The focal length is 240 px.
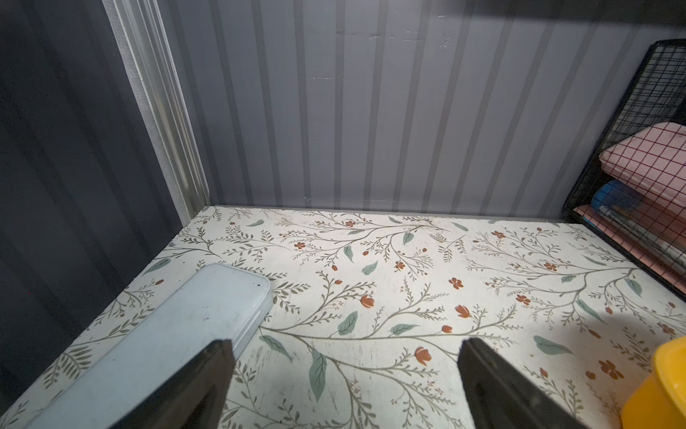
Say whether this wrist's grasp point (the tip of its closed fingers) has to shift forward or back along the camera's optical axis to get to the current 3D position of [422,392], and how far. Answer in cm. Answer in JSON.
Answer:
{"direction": "forward", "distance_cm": 10.6}

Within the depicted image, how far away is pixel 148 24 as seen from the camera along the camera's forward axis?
32.3 cm

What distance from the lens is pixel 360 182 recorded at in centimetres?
44.0

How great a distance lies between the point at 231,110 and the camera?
0.390 m

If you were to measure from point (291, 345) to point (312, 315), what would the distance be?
36 millimetres

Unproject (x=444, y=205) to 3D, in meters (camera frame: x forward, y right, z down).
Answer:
(0.458, 0.194, -0.018)

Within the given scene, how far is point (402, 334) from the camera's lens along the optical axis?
0.793ft

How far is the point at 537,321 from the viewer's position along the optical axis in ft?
0.847

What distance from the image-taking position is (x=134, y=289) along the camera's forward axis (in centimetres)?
28.0

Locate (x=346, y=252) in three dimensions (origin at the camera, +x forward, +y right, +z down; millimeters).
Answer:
(337, 6, 49)

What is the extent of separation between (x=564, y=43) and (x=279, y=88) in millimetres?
402

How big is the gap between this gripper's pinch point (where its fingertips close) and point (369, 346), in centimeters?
15.4

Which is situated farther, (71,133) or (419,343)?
(71,133)

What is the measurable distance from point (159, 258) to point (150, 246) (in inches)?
2.82

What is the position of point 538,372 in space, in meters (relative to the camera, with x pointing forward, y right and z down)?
(0.216, 0.177, 0.133)

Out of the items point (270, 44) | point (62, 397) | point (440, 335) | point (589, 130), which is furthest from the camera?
point (589, 130)

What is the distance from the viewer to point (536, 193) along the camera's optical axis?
44.1 centimetres

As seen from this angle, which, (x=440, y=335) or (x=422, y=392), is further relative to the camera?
(x=440, y=335)

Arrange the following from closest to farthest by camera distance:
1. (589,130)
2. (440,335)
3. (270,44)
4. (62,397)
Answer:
(62,397) → (440,335) → (270,44) → (589,130)

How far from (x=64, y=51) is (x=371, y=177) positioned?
15.82 inches

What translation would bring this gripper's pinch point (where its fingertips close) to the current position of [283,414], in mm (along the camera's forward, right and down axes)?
(91, -46, 94)

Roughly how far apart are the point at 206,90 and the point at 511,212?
0.575 metres

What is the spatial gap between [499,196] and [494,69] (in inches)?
8.09

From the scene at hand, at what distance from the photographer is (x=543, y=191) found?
440mm

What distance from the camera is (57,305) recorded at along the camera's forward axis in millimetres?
251

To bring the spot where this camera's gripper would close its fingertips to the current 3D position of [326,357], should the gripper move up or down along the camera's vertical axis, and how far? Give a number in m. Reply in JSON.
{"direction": "down", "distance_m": 0.072}

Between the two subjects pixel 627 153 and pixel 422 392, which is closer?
pixel 422 392
